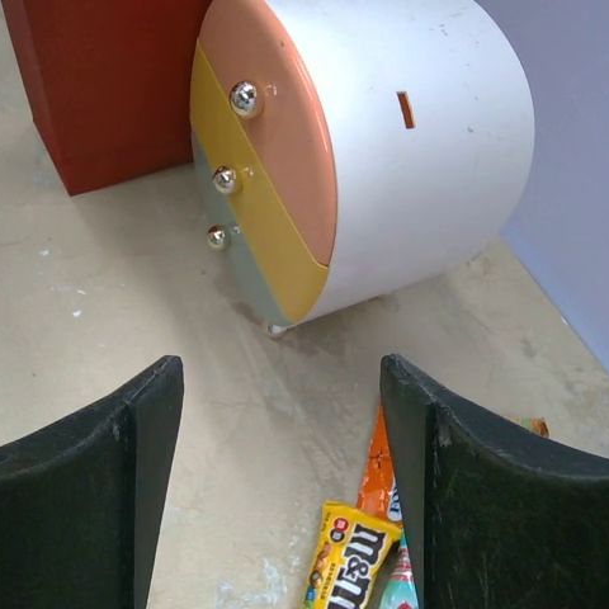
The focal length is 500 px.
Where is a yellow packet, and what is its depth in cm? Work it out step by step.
Pixel: (357, 539)
Edges: (314, 554), (378, 567)
Apparent span = √((378 - 314)² + (567 - 554)²) = 65 px
Actual span ≈ 4.8 cm
Depth = focal length × actual span / apparent span = 500 × 4.8 / 65 = 36.9 cm
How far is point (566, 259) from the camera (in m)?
0.554
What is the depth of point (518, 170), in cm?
34.2
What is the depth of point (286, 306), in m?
0.370
